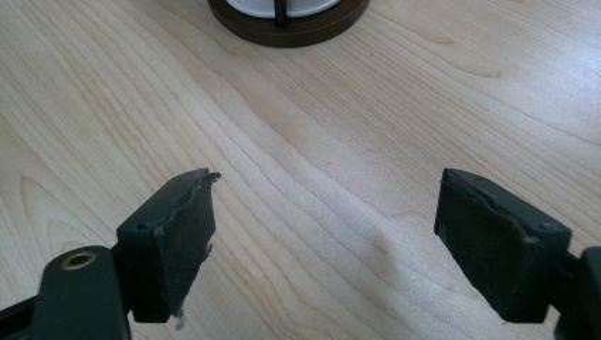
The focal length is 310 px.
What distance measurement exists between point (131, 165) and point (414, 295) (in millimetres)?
148

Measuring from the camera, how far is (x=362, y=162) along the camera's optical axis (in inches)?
5.98

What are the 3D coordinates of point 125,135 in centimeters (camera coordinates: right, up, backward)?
(-9.2, 1.9, -16.3)

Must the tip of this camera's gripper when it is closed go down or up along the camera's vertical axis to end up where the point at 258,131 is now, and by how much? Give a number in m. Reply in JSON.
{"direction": "up", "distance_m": 0.029}

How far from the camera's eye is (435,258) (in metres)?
0.134

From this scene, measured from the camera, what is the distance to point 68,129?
0.541 feet

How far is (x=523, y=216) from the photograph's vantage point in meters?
0.067

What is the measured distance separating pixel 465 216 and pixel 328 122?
92 mm

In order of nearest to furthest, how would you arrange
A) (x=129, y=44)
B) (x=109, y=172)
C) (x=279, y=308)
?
(x=279, y=308), (x=109, y=172), (x=129, y=44)

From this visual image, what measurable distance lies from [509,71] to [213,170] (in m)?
0.170

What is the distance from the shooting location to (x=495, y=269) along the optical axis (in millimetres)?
72

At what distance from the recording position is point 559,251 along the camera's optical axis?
63mm

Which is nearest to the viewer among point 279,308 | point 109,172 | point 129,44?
point 279,308

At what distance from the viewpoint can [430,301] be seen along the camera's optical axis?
128mm

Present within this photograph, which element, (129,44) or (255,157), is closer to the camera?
(255,157)

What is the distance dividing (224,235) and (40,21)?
18.9 cm

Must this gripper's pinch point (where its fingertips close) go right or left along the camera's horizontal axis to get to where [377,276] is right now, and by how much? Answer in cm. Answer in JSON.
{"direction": "right", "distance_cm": 2.5}

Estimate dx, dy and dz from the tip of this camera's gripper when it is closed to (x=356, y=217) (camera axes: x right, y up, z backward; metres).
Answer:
(0.017, -0.013, -0.030)

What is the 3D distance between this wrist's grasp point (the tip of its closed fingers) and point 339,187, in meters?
0.037

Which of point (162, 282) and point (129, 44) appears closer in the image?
point (162, 282)

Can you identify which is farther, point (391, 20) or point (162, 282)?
point (391, 20)

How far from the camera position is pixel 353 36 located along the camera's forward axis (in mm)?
182

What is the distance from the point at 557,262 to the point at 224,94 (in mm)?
155

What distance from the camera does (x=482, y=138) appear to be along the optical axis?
15.5 cm

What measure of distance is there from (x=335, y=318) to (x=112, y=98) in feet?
0.535

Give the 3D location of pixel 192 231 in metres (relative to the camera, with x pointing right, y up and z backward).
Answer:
(-0.028, -0.016, -0.081)

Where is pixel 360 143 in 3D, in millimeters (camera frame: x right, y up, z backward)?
(31, 14, -156)
